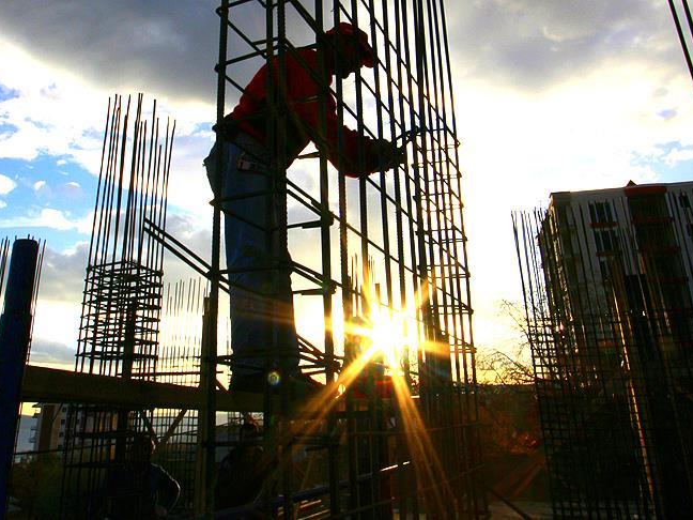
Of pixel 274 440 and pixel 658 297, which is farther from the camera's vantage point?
pixel 658 297

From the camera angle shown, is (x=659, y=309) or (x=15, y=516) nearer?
(x=659, y=309)

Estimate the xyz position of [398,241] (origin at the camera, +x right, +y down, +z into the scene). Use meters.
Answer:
(0.44, -0.16, 4.85)

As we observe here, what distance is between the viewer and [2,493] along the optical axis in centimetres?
144

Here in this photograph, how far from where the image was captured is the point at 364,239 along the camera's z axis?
13.2 feet

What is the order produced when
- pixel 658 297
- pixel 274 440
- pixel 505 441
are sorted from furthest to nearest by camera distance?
pixel 505 441 > pixel 658 297 > pixel 274 440

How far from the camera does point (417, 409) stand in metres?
5.39

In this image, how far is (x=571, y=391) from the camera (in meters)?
8.62

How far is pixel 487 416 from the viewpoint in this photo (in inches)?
654

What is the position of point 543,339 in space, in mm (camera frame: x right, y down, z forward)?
(3248, 1319, 9508)

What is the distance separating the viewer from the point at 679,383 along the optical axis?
30.8ft

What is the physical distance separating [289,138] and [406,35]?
3440mm

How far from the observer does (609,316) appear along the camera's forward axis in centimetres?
909

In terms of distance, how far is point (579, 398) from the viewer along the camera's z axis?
8550 mm

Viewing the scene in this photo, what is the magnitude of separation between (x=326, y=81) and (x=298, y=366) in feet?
6.78

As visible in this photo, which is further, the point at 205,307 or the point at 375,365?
the point at 205,307

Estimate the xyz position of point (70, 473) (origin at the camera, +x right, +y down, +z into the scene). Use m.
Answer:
(-3.76, 2.90, 7.32)

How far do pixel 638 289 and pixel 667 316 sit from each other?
92cm

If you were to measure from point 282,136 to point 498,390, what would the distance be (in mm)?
16645

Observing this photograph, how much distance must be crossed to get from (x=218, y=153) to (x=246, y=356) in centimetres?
118

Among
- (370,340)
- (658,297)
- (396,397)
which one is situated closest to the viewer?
(370,340)

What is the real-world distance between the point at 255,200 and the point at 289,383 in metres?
1.23

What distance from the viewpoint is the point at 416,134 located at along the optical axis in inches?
243
